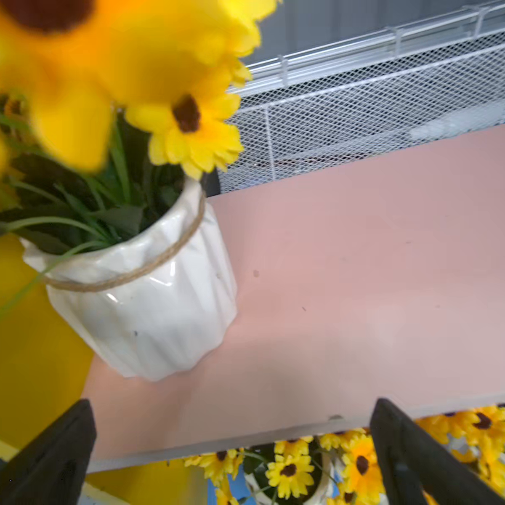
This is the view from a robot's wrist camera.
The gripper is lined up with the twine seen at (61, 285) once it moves 7 centimeters left and 3 centimeters up.
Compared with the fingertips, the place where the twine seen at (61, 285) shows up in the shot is higher.
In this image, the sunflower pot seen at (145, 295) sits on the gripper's left.
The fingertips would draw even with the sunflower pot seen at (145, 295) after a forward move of 3 centimeters.
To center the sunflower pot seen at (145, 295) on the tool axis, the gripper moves 4 centimeters left and 2 centimeters up.
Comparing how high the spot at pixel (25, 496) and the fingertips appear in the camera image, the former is lower.
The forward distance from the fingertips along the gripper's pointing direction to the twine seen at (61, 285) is 3 centimeters.
